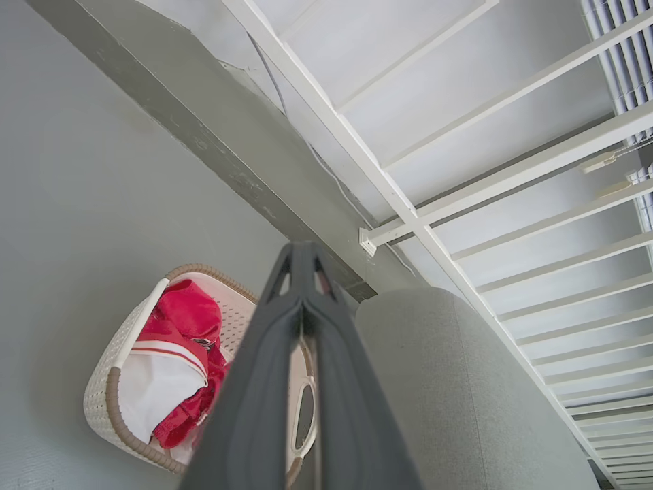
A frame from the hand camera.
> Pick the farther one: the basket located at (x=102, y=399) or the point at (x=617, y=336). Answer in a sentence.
From the camera's viewpoint, the farther of the basket located at (x=102, y=399) and the point at (x=617, y=336) is the point at (x=617, y=336).
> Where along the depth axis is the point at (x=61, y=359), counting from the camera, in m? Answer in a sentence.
From where the picture was taken, the point at (x=61, y=359) is about 0.375 meters away.
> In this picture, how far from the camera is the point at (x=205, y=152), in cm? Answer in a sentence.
From the lens, the point at (x=205, y=152) is about 68.6 centimeters away.
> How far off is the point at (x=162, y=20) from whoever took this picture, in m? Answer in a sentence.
Seen from the camera, the point at (x=162, y=20) lies at a depth of 0.665 meters.
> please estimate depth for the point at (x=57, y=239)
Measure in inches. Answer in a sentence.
Relative to the camera, the point at (x=57, y=239) sits at a depth of 16.3 inches.
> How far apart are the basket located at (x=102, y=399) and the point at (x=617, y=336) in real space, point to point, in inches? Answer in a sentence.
As the crow flies, the basket located at (x=102, y=399) to the point at (x=617, y=336) is 60.9 inches.
